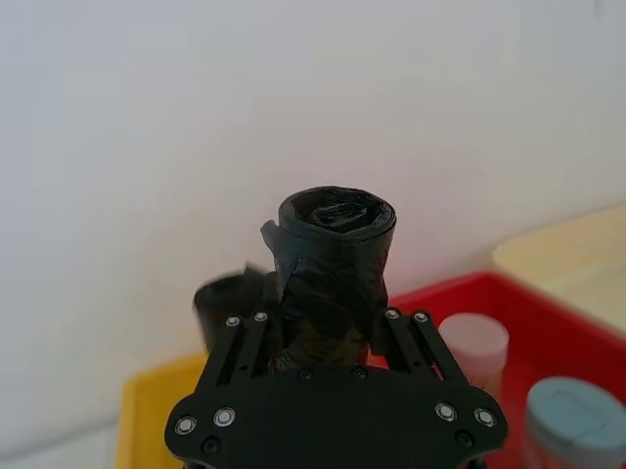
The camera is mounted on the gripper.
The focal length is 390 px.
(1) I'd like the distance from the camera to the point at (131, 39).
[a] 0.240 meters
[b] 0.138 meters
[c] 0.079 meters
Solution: a
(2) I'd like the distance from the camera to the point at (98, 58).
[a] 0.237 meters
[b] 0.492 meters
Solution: a
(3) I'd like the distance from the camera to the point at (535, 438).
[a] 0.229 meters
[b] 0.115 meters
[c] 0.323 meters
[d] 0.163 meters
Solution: a
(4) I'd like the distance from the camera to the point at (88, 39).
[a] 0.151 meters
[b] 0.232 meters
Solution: b
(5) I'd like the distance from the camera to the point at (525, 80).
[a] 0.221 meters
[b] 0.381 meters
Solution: b
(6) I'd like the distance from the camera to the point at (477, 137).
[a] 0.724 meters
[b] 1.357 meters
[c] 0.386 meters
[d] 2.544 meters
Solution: c
